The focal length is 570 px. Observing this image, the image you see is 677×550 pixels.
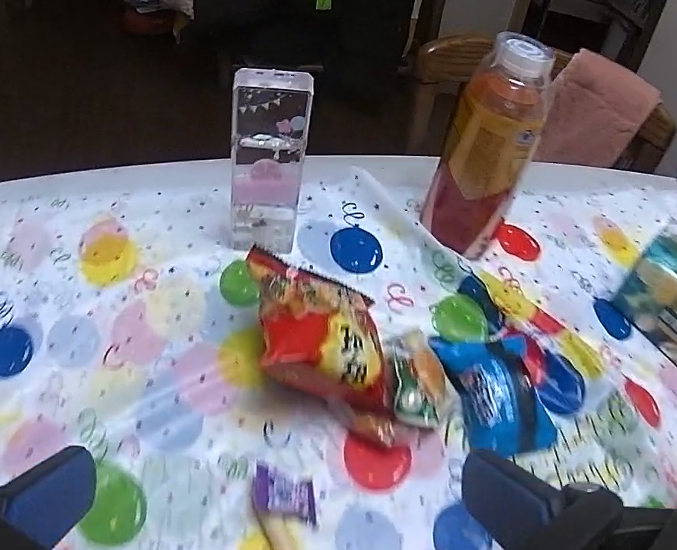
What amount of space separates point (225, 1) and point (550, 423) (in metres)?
1.58

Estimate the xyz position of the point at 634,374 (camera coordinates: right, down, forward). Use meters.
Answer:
(0.247, 0.077, 0.420)

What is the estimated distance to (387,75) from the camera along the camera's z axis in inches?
74.29

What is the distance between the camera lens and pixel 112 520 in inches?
11.16

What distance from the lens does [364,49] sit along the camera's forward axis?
5.869ft

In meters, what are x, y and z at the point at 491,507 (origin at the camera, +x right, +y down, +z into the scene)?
(0.036, 0.052, 0.119)

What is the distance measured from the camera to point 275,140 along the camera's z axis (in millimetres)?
370

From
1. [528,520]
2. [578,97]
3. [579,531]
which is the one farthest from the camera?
[578,97]

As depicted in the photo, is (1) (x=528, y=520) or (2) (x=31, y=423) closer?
(1) (x=528, y=520)

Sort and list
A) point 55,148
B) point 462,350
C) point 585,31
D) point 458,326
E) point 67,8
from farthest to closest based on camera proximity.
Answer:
point 585,31, point 67,8, point 55,148, point 458,326, point 462,350

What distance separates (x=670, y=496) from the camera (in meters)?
0.33

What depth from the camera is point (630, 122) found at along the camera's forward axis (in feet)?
2.59

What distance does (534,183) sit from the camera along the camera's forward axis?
57.5cm

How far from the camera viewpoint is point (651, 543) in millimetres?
78

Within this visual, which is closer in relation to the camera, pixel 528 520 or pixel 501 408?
pixel 528 520

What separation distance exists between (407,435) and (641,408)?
20.3 cm

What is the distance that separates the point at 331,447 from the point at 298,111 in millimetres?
213

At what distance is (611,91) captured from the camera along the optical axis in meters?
0.78

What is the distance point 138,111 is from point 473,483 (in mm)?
1916

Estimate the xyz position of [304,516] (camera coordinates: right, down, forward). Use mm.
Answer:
(-18, 139, 306)

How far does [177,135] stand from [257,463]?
1578 mm

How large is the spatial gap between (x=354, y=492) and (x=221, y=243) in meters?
0.22

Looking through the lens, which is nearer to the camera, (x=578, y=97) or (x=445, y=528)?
(x=445, y=528)
